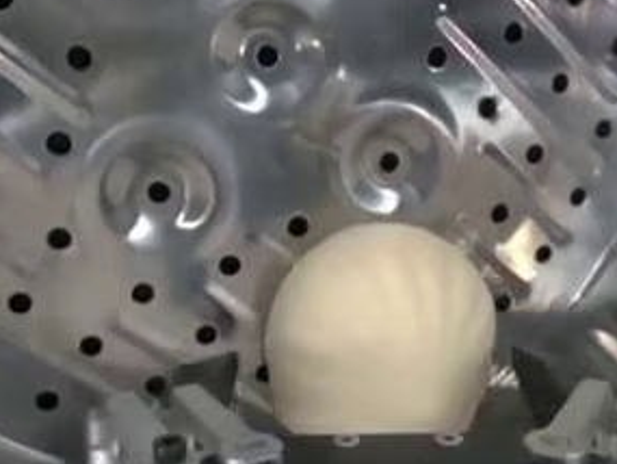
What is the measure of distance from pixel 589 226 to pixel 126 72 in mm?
162

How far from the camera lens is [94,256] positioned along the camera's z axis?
216mm

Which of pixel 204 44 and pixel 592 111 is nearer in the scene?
pixel 204 44

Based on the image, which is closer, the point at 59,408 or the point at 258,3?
the point at 258,3

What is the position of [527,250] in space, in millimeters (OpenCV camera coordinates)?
(76, 6, 244)

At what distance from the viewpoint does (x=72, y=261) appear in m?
0.22

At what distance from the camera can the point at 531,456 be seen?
153mm

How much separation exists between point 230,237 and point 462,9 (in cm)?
10.0

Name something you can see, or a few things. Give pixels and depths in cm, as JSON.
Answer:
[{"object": "baozi", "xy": [379, 324], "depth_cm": 22.6}]

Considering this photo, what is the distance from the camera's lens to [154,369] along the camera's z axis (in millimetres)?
229

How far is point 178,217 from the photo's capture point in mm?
217

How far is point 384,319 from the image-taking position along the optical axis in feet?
0.74

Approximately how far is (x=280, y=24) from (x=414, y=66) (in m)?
0.04

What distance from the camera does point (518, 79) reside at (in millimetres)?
227

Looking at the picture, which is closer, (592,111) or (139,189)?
(139,189)

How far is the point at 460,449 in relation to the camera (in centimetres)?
15.9

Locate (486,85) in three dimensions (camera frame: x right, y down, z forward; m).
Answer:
(0.057, -0.047, 0.225)

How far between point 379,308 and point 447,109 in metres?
0.07
